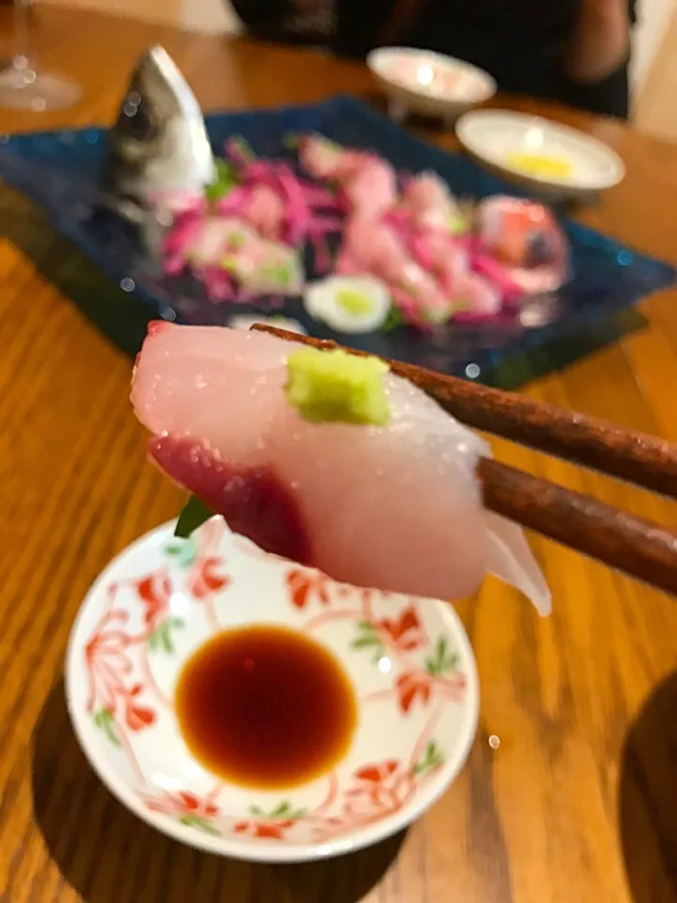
true length of the small white saucer seen at (x=541, y=153)	8.1 cm
